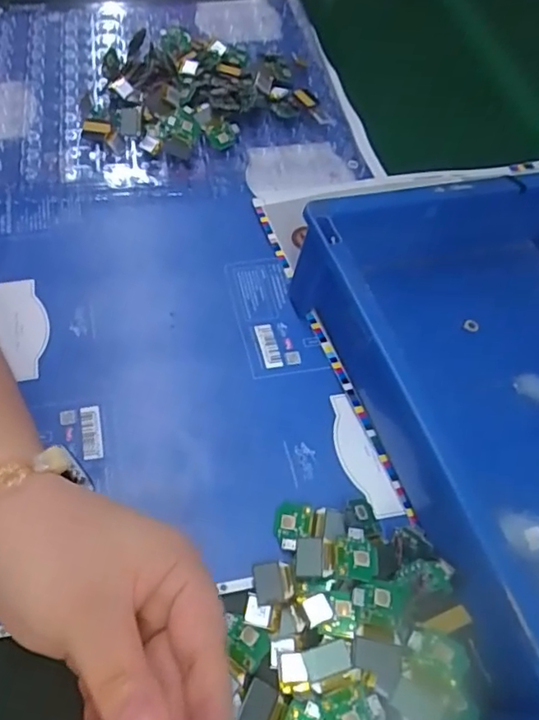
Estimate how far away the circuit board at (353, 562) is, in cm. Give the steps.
Opposite edges: (335, 559), (378, 559)
True span ≈ 2.1 cm
Span in the image = 378 - 335 = 43 px
Focal length ≈ 570 px
Distance = focal length * true span / span in the image = 570 * 2.1 / 43 = 27.8 cm
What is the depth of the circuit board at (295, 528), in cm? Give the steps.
Opposite edges: (292, 503), (292, 552)
True span ≈ 2.6 cm
Span in the image = 552 - 503 = 49 px
Distance = focal length * true span / span in the image = 570 * 2.6 / 49 = 30.2 cm
